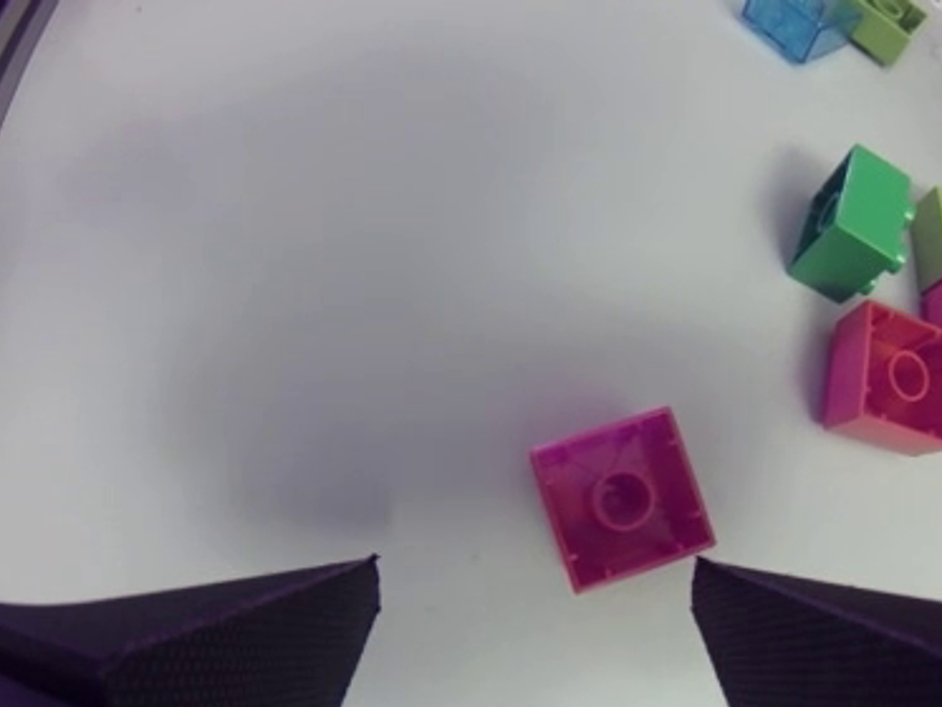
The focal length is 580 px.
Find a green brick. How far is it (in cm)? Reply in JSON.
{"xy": [859, 213], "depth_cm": 12.1}
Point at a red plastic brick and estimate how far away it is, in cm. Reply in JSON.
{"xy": [625, 506], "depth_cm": 12.1}
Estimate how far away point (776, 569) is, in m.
0.137
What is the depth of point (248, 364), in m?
0.146
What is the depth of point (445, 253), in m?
0.151
